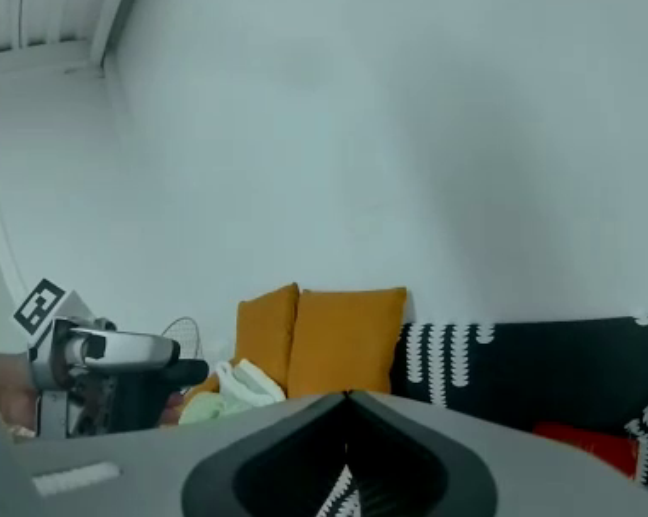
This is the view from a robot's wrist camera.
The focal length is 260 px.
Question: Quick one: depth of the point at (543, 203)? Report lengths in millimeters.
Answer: The depth is 504 millimeters.

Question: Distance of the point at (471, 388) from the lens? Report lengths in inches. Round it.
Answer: It's 27 inches away.

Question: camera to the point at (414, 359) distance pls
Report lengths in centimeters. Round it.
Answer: 82 centimeters from the camera.

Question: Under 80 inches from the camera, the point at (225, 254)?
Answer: Yes.

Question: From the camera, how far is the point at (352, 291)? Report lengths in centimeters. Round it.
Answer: 97 centimeters, roughly.

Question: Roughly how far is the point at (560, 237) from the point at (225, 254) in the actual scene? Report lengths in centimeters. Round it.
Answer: Approximately 145 centimeters.

